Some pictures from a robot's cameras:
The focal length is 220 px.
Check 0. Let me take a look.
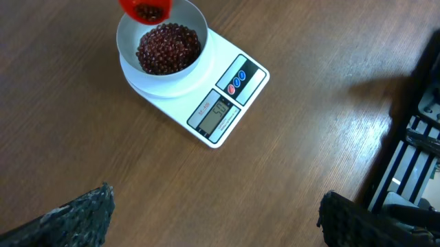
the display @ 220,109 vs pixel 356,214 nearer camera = pixel 356,214
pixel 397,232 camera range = 63 millimeters
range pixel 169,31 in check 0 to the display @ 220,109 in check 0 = 140 millimeters
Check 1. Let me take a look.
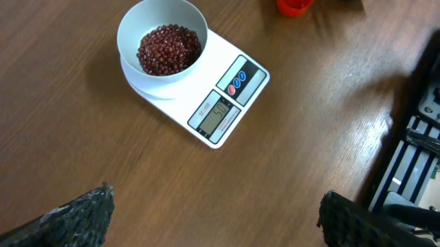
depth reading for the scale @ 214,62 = 353 millimeters
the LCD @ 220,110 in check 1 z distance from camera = 344 millimeters
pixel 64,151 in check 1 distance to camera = 346 millimeters
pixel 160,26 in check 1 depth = 342 millimeters
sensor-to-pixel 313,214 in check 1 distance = 333 millimeters
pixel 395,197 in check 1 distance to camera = 319 millimeters
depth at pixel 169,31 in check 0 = 335 millimeters
